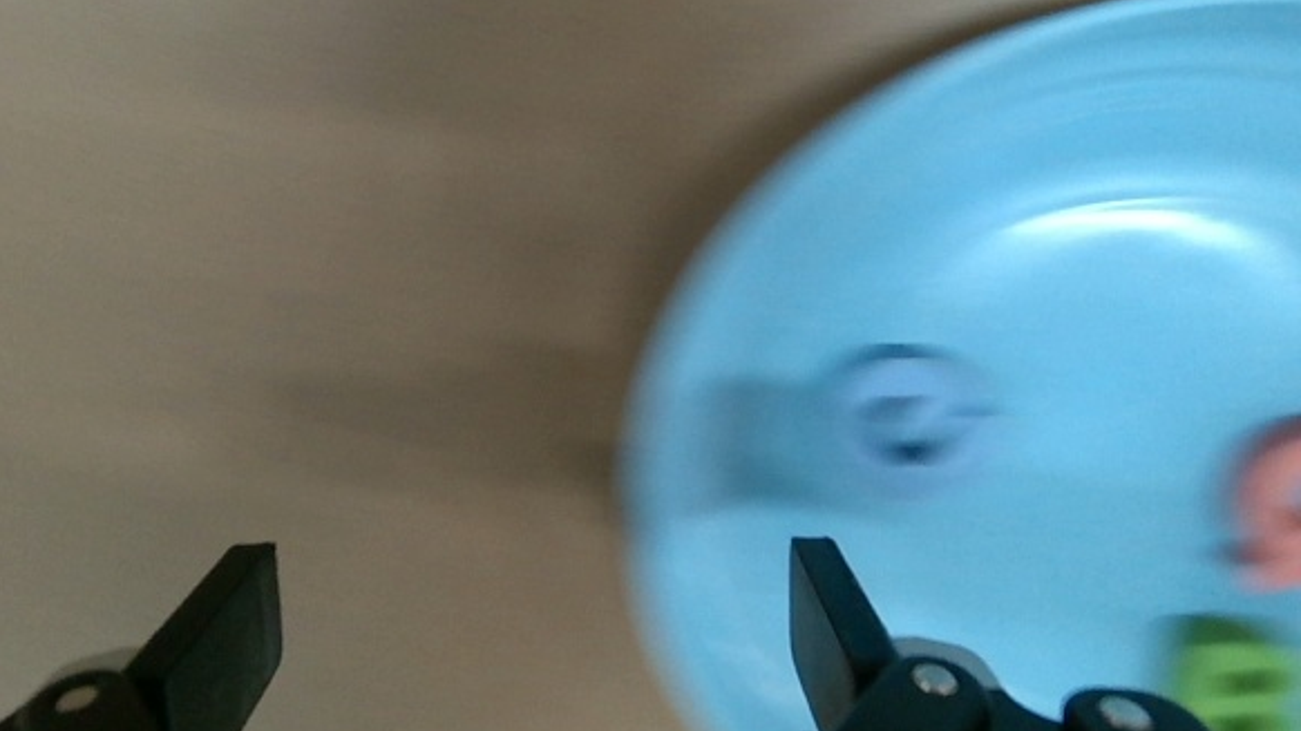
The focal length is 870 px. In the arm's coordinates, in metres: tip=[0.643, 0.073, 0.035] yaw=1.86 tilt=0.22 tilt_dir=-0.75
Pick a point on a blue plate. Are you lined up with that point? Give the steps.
Blue plate: pixel (980, 347)
Spot straight below the gripper: (571, 466)
Gap right in the image: about 0.084 m
Gap up in the image: about 0.034 m
Image right, in the arm's axes = (cos(yaw), sin(yaw)) = (cos(1.86), sin(1.86)) = (-0.285, 0.958)
Image up, in the arm's axes = (-sin(yaw), cos(yaw)) = (-0.958, -0.285)
Move = gap right * image right + gap up * image up = 0.084 * (-0.285, 0.958) + 0.034 * (-0.958, -0.285) = (-0.057, 0.071) m
New position = tip + move = (0.643, 0.073) + (-0.057, 0.071) = (0.586, 0.144) m
Length of the move = sqrt((-0.057)^2 + 0.071^2) = 0.091 m
Lined up (within 0.02 m)? 0.091 >= 0.02, so no
